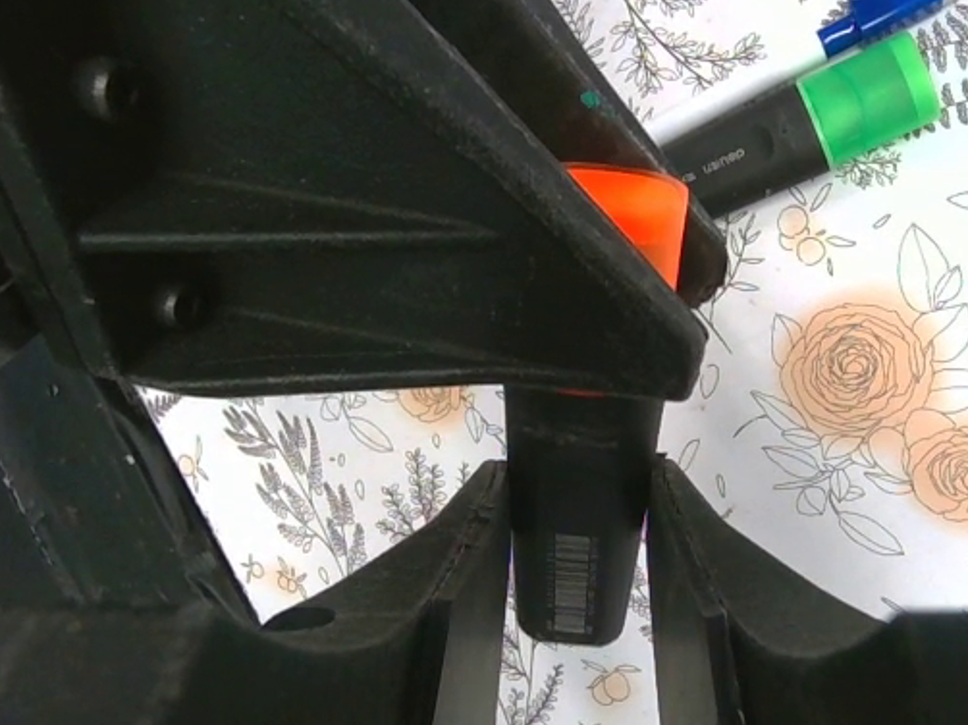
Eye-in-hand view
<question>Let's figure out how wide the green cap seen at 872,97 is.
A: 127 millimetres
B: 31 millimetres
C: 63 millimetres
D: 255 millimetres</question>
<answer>B</answer>
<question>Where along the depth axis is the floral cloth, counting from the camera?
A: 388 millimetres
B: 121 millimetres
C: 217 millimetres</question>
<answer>C</answer>
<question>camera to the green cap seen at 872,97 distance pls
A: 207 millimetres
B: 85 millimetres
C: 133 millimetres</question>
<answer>A</answer>
